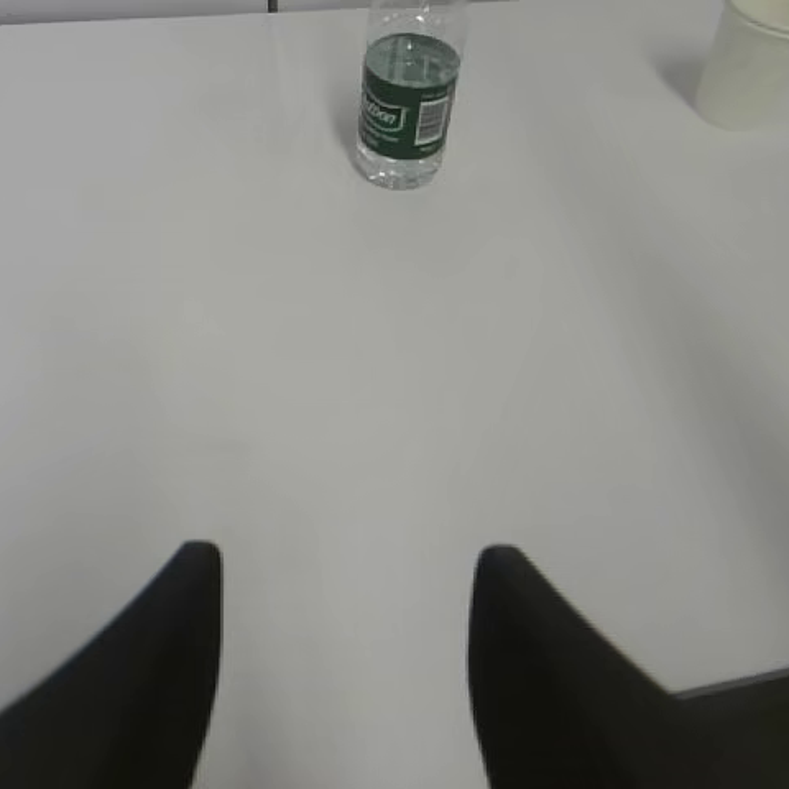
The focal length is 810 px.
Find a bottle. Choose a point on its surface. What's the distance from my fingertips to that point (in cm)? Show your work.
Where the fingertips would meet: at (356, 579), depth: about 12.0 cm
Bottle: at (415, 40), depth: about 41.0 cm
Ahead = object depth - fingertip depth = 41.0 - 12.0 = 29.0 cm
Right of the fingertips: about 3.5 cm
Down from the fingertips: about -19.6 cm
Total distance = sqrt(ahead^2 + right^2 + down^2) = sqrt(29.0^2 + 3.5^2 + (-19.6)^2) = 35.2 cm
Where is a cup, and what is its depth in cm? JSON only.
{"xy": [765, 36], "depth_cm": 51.3}
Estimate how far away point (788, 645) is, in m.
0.34
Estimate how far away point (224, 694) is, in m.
0.32
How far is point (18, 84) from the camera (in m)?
0.56
